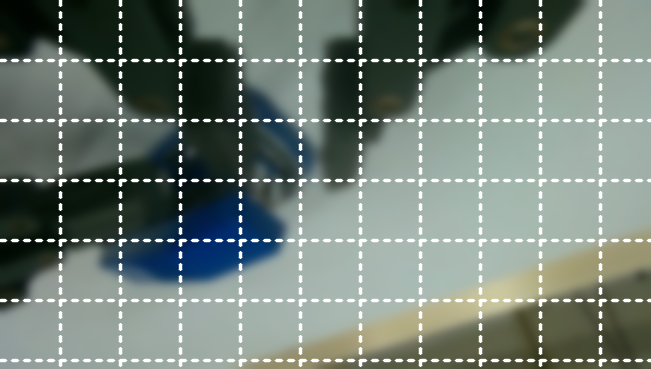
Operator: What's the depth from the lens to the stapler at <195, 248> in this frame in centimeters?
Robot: Roughly 13.0 cm.
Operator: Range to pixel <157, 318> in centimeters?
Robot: The depth is 28.8 cm.
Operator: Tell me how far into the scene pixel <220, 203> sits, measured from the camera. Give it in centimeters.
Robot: 12.4 cm or so.
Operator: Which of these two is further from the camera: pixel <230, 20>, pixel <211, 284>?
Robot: It would be pixel <211, 284>.
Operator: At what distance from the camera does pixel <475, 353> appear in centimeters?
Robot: 125.8 cm.
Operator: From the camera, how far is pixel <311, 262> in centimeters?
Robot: Maybe 23.3 cm.
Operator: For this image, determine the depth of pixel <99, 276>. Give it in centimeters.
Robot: Roughly 24.4 cm.
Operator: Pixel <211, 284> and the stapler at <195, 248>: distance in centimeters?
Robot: Just about 13.5 cm.
